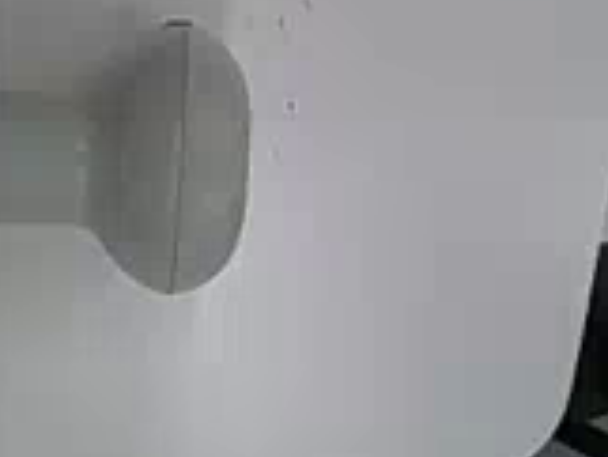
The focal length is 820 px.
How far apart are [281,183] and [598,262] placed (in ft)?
5.850

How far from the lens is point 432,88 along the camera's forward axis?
13.05 inches

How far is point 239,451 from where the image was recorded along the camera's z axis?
0.319m

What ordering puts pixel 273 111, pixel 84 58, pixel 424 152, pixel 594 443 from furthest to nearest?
pixel 594 443, pixel 424 152, pixel 273 111, pixel 84 58

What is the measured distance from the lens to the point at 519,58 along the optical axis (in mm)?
361

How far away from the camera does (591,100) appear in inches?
15.88

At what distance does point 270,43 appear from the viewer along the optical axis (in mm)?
275

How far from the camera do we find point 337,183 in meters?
0.313

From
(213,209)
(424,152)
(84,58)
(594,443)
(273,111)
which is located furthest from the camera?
(594,443)

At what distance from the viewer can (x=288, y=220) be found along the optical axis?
0.303 m

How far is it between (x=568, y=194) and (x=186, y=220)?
0.277 m

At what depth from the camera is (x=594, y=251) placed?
0.440 metres

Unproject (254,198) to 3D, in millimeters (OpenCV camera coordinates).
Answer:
(-18, -11, 289)

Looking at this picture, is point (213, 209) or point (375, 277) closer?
point (213, 209)

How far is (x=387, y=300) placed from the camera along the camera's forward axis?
34.9 cm

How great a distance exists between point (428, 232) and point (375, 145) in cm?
5.3

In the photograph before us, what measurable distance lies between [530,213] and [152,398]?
0.667 ft

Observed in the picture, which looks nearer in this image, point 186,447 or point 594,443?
point 186,447

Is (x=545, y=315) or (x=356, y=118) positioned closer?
(x=356, y=118)

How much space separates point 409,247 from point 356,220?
3.5cm

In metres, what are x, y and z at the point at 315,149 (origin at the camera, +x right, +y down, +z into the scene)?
(0.003, -0.029, 0.301)

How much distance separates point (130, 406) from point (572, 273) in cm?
24.8

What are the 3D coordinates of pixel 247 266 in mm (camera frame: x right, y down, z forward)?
(-21, 13, 296)
